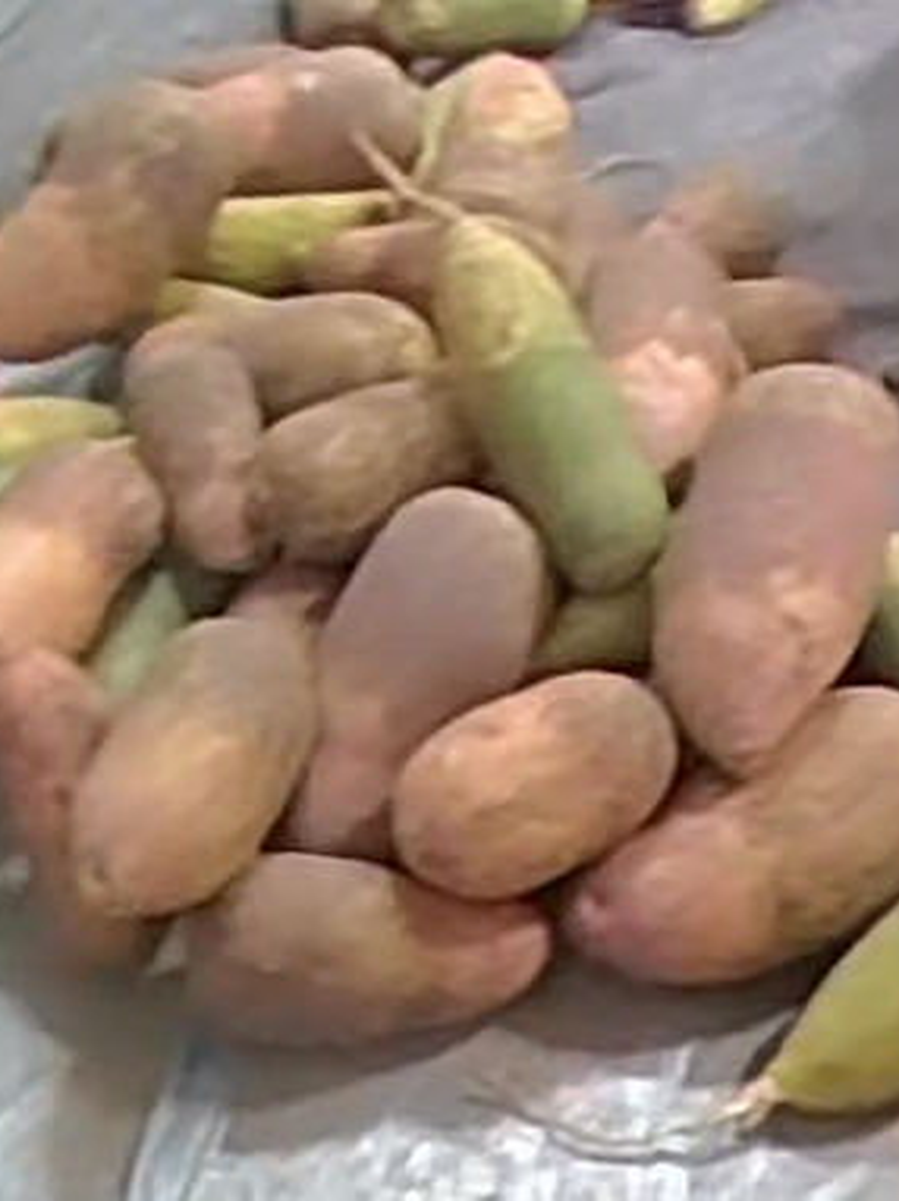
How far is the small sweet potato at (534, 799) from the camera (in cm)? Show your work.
Endpoints: (395, 853), (670, 717)
Physical size ≈ 11.3 cm
Size in the image = sqrt((670 - 395)^2 + (853 - 717)^2) = 307 px
Focal length ≈ 2080 px
Distance = focal length * physical size / size in the image = 2080 * 11.3 / 307 = 76.6 cm
